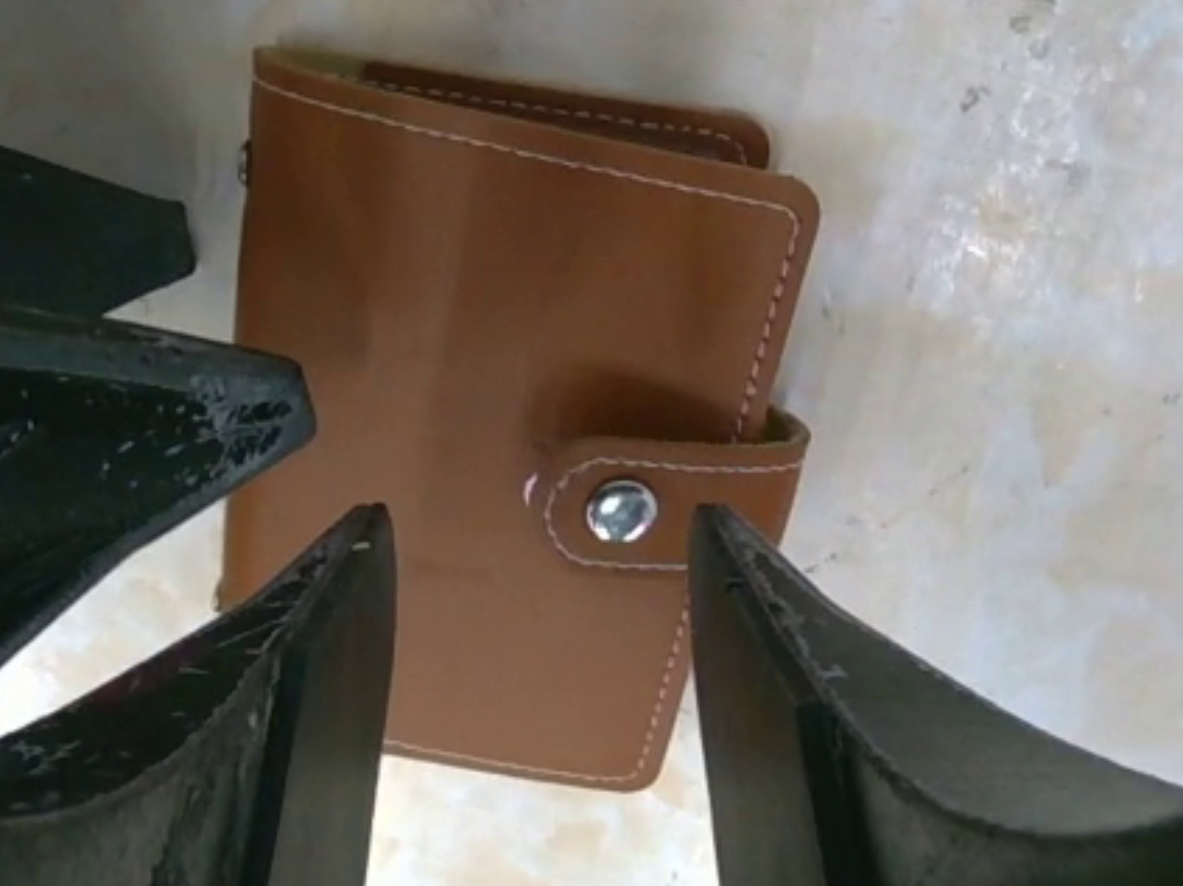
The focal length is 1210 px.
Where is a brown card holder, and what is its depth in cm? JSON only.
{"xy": [527, 250], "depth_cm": 15.9}
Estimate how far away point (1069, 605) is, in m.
0.194
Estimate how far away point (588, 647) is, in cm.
18.4
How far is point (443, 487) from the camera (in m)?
0.175
